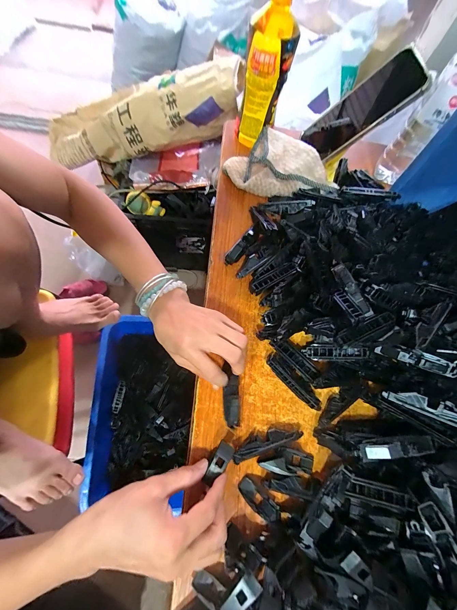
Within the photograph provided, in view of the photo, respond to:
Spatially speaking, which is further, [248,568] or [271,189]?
[271,189]

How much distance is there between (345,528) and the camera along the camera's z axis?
0.236 metres

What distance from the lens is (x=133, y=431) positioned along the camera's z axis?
609mm

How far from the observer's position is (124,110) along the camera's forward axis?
698 millimetres

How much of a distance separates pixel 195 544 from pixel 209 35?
1.248 m

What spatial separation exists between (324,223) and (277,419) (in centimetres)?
26.7

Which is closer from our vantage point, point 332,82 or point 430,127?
point 430,127

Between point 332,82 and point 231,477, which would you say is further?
point 332,82

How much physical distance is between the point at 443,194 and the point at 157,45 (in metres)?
1.142

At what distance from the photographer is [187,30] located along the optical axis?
889mm

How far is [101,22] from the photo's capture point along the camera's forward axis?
180.5 cm

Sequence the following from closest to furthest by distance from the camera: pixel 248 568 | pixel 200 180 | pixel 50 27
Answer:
pixel 248 568 < pixel 200 180 < pixel 50 27

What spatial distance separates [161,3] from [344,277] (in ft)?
4.232

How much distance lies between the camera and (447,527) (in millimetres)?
234

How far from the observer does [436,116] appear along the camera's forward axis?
36.8 centimetres

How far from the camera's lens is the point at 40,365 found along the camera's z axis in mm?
476

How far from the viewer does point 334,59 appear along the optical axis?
0.755 meters

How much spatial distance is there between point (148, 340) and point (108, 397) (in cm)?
16.9

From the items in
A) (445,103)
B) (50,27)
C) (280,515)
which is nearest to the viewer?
(280,515)

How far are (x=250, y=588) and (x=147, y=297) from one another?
29.1 centimetres

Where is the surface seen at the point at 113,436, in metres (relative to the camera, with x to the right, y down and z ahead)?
(-0.272, 0.308, 0.593)

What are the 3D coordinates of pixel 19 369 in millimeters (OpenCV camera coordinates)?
(-383, 118, 463)

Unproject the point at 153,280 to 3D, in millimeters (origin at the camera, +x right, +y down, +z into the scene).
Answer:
(-91, -30, 308)
